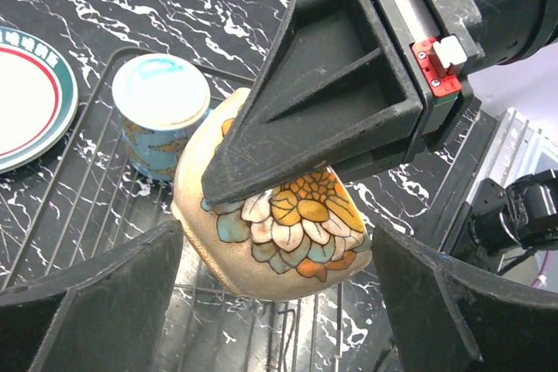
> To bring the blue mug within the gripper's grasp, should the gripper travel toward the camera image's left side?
yes
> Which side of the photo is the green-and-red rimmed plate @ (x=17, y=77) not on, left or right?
right
